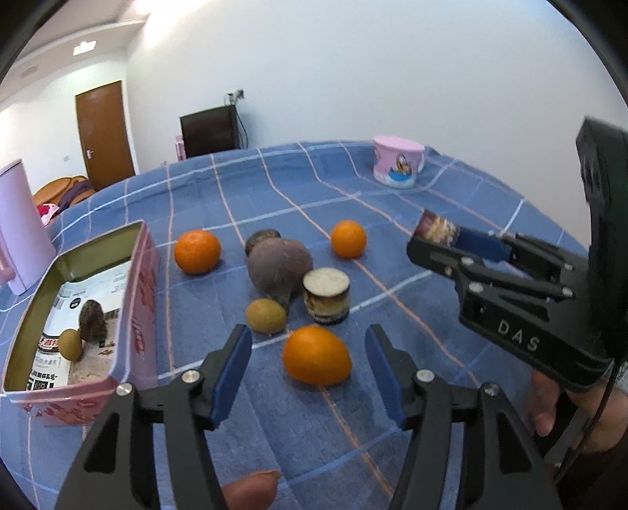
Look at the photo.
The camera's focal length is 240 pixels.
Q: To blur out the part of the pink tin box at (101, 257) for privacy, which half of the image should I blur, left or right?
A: left
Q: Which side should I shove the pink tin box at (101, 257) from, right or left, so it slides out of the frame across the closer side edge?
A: right
